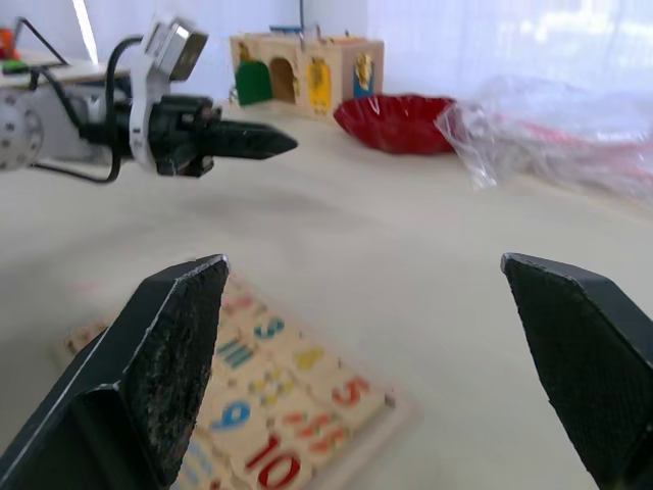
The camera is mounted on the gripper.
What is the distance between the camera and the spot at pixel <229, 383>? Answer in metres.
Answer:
0.233 m.
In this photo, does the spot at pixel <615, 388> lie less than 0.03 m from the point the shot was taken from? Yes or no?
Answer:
No.
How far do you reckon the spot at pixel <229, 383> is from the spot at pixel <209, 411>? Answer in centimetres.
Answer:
2.0 cm.
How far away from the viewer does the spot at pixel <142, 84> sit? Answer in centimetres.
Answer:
28.3 cm.
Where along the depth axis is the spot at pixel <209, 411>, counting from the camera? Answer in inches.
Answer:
8.6 in.
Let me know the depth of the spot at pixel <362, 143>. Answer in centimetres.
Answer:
58.6 cm.
